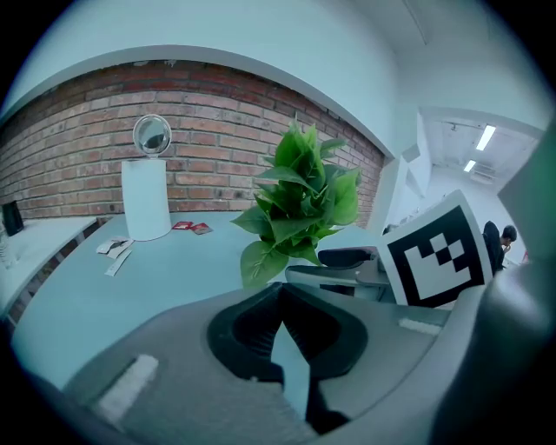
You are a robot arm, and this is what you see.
**which one is more distant the point at column 203, row 275 or the point at column 170, row 174
1) the point at column 170, row 174
2) the point at column 203, row 275**
1

**Report the depth value at the point at column 233, row 209.
1) 10.8 cm
2) 34.5 cm
3) 19.3 cm
4) 61.8 cm**
4

**Distance of the point at column 218, row 147 from the lens?
1) 25.0 cm
2) 49.0 cm
3) 12.8 cm
4) 6.6 cm**
2

**The point at column 233, row 209 and the point at column 173, row 291: distance?
1) 48.2 cm
2) 23.6 cm**
1

**is the point at column 196, row 171 behind the point at column 379, row 227 depth-wise
1) Yes
2) No**
2

**Compute the depth of the point at column 173, row 291 in camera coordinates.
1) 30.8 cm
2) 17.0 cm
3) 9.4 cm**
2

**Could you tell me how far apart the point at column 170, row 174 and the point at column 218, row 147 really are?
1) 43.7 cm
2) 23.0 cm**
2

